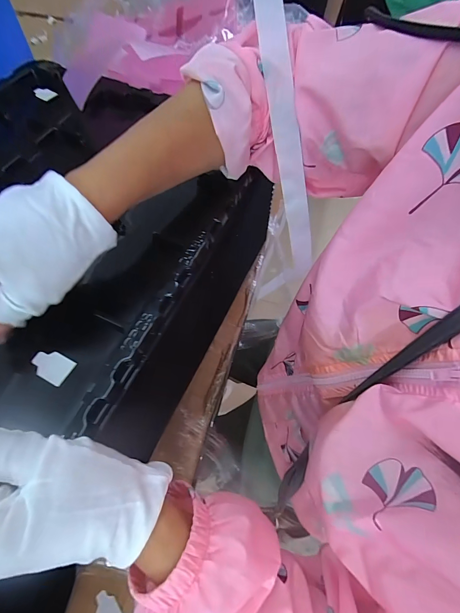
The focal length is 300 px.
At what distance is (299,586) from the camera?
211 millimetres

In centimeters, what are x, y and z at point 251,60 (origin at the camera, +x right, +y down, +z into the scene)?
(1.5, -17.3, 21.1)

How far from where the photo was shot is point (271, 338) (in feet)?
1.958

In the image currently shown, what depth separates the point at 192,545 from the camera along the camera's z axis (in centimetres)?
17.2

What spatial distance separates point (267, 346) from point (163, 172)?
0.447 metres

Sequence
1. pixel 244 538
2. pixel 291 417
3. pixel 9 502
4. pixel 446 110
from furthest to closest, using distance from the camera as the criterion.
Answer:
1. pixel 291 417
2. pixel 244 538
3. pixel 446 110
4. pixel 9 502

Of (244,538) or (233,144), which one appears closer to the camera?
(244,538)

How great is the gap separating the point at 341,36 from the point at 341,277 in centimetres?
17.2

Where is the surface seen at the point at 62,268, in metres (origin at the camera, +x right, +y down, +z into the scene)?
(-0.097, -0.022, 0.173)

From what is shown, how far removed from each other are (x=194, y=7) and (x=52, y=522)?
0.717 meters

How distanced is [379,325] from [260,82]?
19.7 cm

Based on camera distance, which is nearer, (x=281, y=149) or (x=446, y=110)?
(x=446, y=110)

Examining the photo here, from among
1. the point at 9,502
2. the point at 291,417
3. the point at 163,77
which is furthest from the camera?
the point at 291,417

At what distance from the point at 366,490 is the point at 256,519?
0.078m

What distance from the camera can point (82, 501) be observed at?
0.478ft

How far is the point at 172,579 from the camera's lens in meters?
0.162

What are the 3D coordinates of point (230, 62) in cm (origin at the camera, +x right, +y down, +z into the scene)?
(0.0, -16.4, 20.2)

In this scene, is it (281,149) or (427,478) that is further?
(281,149)

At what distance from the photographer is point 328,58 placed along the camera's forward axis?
20.3 centimetres

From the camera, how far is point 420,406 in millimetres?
173

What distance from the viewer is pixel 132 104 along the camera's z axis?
13.70 inches

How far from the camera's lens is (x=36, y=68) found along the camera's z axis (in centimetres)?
37.2
